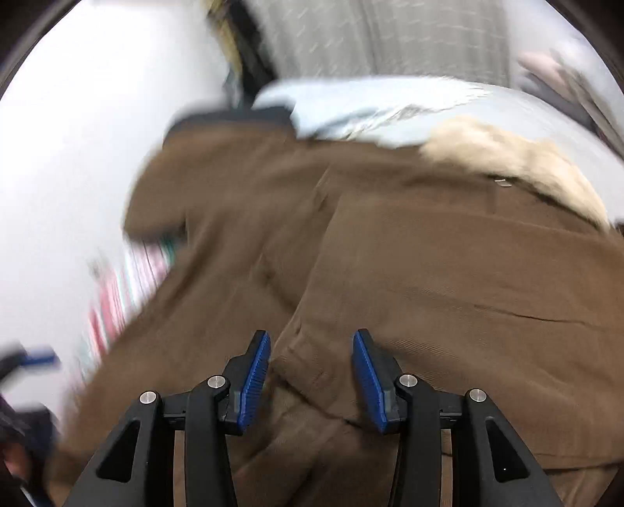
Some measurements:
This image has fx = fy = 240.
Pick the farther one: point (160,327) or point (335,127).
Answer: point (335,127)
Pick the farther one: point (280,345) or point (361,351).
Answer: point (280,345)
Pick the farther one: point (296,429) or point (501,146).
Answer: point (501,146)
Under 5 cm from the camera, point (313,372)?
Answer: no
